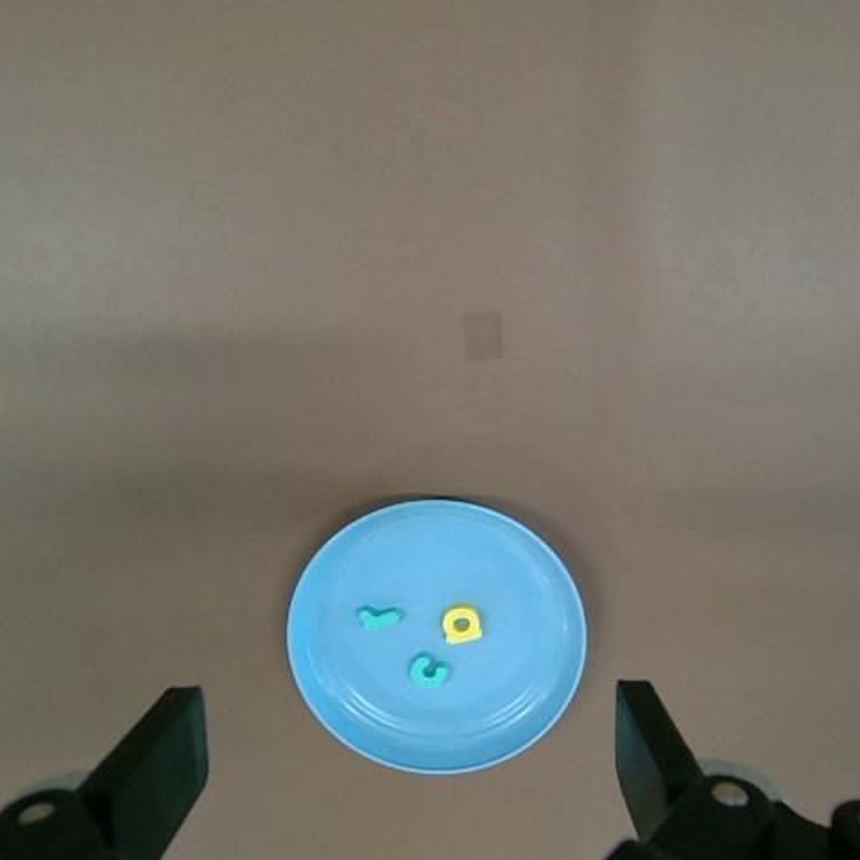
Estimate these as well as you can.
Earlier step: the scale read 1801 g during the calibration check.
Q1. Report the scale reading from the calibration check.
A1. 1801 g

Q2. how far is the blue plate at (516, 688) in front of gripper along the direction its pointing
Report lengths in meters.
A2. 0.305

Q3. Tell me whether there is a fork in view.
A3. No, there is no fork.

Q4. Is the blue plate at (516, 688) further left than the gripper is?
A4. no

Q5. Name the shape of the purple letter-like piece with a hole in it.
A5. It's yellow, not purple, and looks like a letter a.

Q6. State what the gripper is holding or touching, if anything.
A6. The gripper isn't holding anything; its jaws are open and empty.

